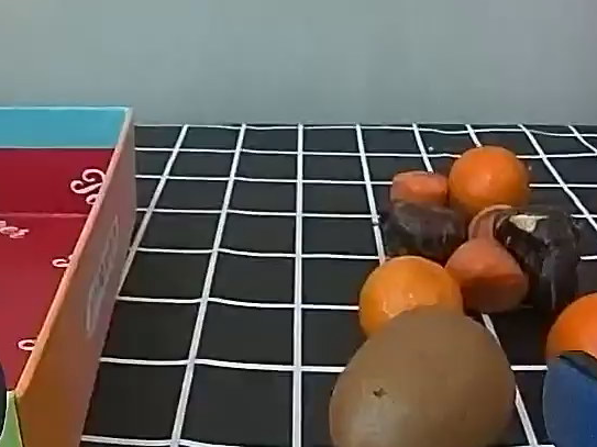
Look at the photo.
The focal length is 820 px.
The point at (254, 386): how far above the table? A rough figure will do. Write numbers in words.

zero inches

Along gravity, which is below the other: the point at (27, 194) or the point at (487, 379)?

the point at (27, 194)

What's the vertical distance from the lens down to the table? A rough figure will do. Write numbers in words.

seven inches

